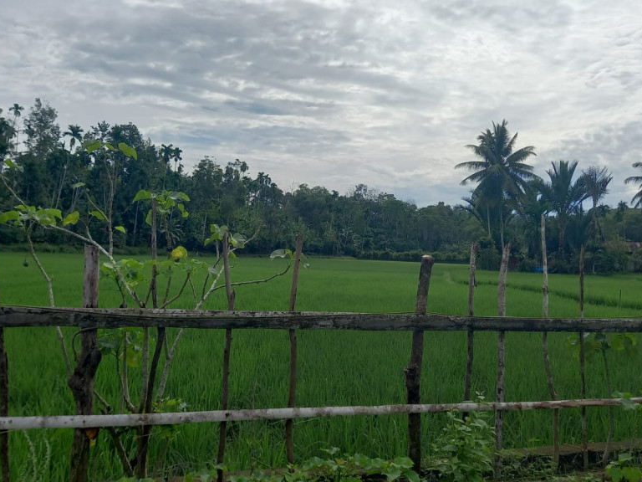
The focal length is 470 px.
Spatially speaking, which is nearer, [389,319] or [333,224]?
[389,319]

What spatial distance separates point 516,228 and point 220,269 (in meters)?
37.0

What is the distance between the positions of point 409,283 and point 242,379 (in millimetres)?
12506

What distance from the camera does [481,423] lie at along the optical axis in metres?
2.15

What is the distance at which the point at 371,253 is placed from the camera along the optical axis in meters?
45.5

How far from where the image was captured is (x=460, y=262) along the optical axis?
135 feet

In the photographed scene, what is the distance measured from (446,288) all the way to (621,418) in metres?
10.7

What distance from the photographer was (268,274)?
55.3ft

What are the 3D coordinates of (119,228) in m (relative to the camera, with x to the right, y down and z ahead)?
(-1.02, -0.07, 2.35)

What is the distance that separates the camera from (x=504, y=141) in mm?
37109

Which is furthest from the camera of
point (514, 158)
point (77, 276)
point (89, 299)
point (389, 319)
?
point (514, 158)

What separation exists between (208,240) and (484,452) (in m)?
1.66

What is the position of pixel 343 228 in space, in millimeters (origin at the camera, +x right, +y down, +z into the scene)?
(2491, -1426, 52227)

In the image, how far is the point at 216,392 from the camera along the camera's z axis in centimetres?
362

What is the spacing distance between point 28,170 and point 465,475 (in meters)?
38.8

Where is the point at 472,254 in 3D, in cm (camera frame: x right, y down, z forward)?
(86, 8, 274)

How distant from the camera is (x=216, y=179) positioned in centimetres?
4490

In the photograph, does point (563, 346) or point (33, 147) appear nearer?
point (563, 346)

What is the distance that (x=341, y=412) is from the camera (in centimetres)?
211

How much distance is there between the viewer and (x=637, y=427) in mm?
3369

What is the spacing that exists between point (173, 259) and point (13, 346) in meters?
3.62

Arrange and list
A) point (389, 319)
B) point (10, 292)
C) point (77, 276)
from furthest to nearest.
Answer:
1. point (77, 276)
2. point (10, 292)
3. point (389, 319)

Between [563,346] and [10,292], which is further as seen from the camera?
[10,292]
